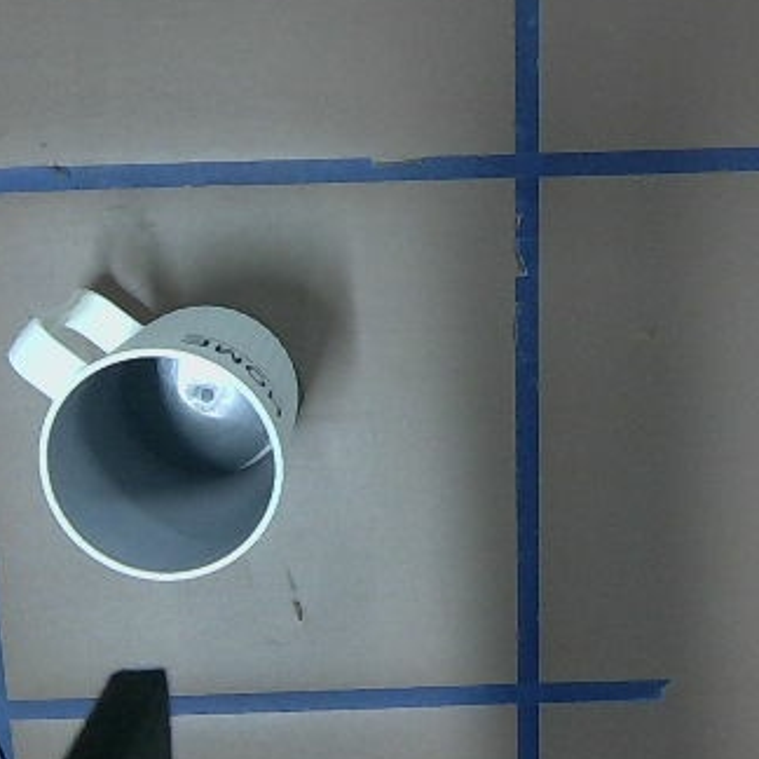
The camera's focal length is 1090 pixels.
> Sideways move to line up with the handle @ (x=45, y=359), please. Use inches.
left: 5.5 in
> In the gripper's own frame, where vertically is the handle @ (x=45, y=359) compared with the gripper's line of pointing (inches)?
up: 0.6 in
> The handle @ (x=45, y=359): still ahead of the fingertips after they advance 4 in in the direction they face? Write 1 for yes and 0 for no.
1
